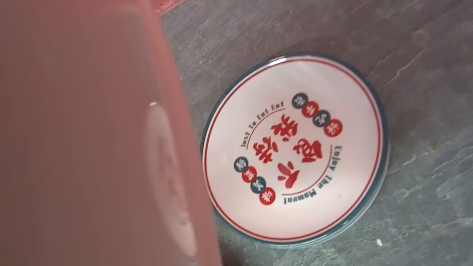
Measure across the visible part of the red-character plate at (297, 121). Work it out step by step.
Real size ~ 19.7 cm
Edges: (283, 56), (307, 243)
Size in pixels = sqrt((307 - 283)**2 + (243 - 56)**2) = 189 px
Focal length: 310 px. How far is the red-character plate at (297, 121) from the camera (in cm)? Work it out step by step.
Depth = focal length * real size / size in pixels = 310 * 19.7 / 189 = 32.3 cm
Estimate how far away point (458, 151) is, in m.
0.278
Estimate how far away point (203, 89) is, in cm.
47.2
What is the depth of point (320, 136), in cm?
32.6
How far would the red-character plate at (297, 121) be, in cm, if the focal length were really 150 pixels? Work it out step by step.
Depth = focal length * real size / size in pixels = 150 * 19.7 / 189 = 15.6 cm
